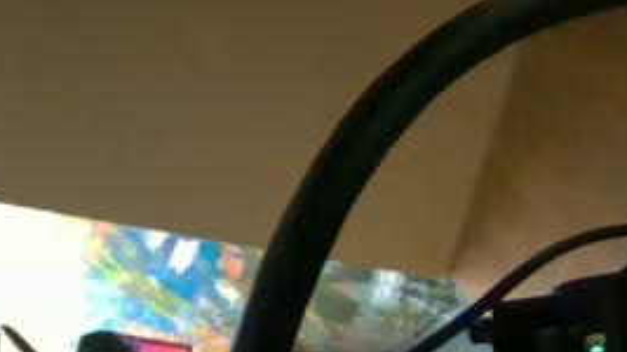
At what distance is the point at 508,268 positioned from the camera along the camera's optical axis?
2.896ft

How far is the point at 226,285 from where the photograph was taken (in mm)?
2577

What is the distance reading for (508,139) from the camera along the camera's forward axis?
94.1 cm

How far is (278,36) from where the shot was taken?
2.976ft

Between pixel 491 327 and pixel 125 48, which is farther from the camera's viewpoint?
pixel 125 48

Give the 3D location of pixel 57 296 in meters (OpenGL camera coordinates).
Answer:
(-0.870, -0.409, -2.490)

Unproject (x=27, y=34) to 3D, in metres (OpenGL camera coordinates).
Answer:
(-0.331, 0.164, -0.854)

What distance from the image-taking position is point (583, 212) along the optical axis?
757 mm

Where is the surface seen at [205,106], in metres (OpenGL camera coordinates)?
(-0.133, 0.084, -0.922)

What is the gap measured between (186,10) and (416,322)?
6.340 ft

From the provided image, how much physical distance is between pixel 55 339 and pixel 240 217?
181.5 cm

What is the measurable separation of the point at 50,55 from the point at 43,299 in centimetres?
181.3

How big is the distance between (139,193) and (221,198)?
0.343 feet

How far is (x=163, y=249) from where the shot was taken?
8.209ft

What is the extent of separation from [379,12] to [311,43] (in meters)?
0.086

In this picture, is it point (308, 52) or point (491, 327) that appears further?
point (308, 52)

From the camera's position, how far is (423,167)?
996 millimetres

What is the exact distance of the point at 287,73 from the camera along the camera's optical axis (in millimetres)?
925

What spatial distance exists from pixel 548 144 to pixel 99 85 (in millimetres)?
508

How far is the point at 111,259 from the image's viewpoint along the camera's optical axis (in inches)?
97.78
